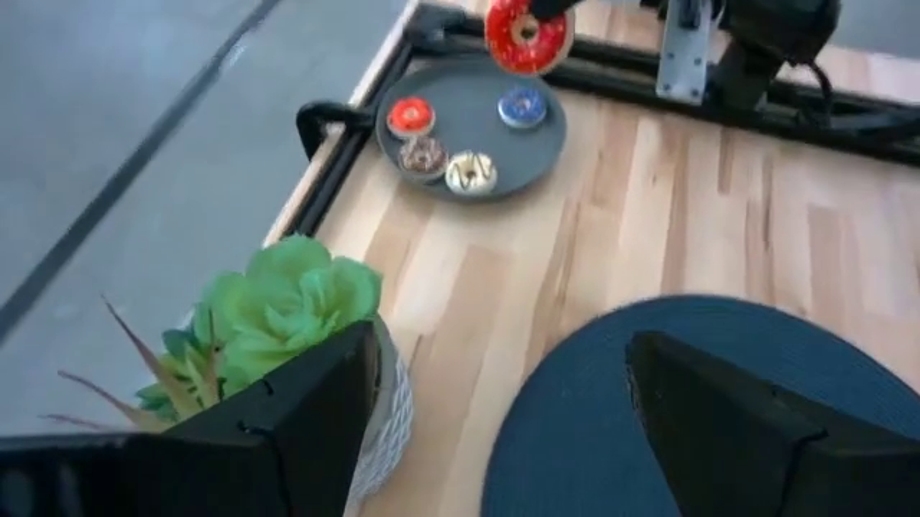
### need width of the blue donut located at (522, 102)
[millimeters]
49 millimeters.

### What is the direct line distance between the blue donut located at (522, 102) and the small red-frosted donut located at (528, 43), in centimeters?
24.9 centimeters.

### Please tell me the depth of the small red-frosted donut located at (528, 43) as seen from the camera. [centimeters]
25.7 centimeters.

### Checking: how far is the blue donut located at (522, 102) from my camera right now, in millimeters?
499 millimeters.

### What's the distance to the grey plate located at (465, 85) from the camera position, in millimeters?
525 millimeters.

